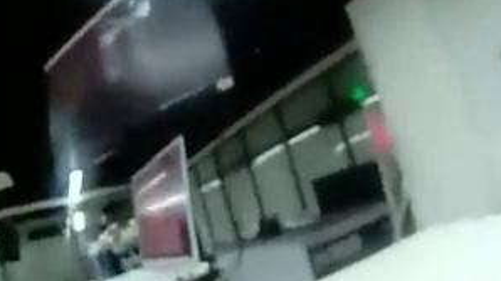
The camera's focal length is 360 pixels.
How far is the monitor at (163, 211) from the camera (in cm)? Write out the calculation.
Actual size ≈ 23.6 cm
Edge pixels: (156, 153), (169, 260)
Apparent size = √((169 − 156)² + (260 − 153)²) = 108 px
Distance = focal length × actual size ÷ apparent size = 360 × 23.6 ÷ 108 = 78.7 cm
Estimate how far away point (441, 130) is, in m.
2.527
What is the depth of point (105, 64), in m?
0.730
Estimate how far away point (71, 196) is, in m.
4.194
